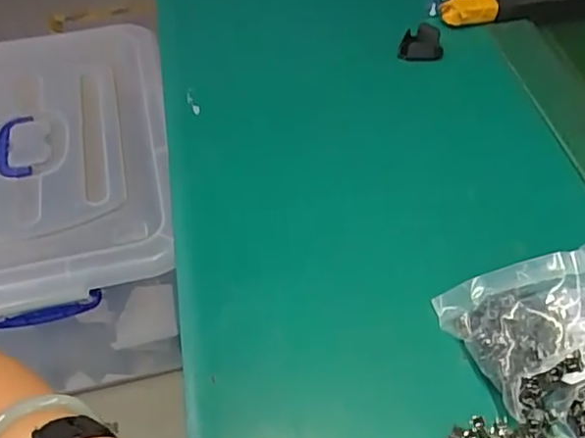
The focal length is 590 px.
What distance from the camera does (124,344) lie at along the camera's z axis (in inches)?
40.28

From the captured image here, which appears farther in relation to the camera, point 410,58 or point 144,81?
point 144,81

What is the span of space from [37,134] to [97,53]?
0.790ft

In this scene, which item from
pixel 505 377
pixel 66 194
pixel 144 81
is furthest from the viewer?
pixel 144 81

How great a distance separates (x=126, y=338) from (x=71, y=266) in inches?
9.25

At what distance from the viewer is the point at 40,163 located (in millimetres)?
990

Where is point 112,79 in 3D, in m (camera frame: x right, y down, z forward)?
(-0.350, -0.267, 1.188)

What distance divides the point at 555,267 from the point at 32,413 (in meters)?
0.280

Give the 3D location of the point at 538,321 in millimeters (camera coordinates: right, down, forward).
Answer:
(139, 59, 324)

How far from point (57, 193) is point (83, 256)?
0.545 feet

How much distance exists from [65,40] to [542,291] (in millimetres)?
1144

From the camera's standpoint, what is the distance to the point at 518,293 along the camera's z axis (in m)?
0.332

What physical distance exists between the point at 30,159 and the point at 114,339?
12.90 inches

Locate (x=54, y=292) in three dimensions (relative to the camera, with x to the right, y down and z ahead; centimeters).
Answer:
(-33.4, 10.6, 83.0)

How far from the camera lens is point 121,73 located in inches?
45.92

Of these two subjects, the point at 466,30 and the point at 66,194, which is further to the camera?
the point at 66,194

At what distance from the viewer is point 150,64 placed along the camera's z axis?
1.134 meters

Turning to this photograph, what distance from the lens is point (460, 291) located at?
0.356 metres

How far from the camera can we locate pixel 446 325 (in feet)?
1.169

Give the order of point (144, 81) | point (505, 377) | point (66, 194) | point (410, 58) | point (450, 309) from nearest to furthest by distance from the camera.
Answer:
point (505, 377), point (450, 309), point (410, 58), point (66, 194), point (144, 81)

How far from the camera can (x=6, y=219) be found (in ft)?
3.092

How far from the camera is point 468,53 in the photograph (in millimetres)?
554

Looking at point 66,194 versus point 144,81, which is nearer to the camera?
point 66,194
